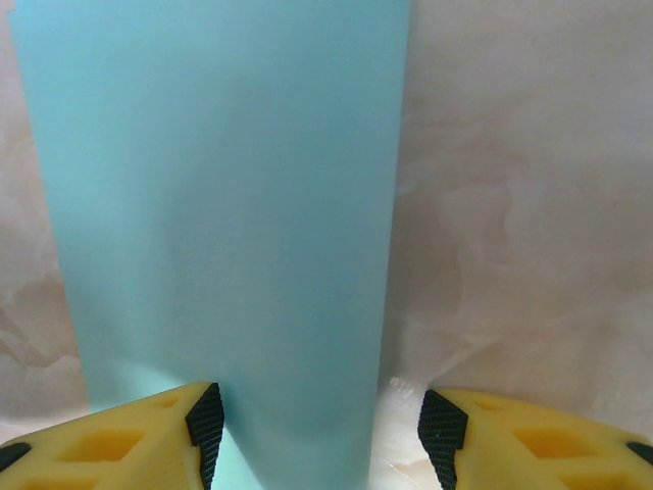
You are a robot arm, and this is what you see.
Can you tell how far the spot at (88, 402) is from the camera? 12.1 centimeters
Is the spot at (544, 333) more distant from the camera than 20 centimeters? no
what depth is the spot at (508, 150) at 7.1 centimeters
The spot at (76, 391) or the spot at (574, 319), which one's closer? the spot at (574, 319)
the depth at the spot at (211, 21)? 7.7 centimeters
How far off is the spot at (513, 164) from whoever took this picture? 7.1 centimeters
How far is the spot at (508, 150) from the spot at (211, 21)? 6.1 centimeters
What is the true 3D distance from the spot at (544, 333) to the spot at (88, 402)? 12.6 centimeters
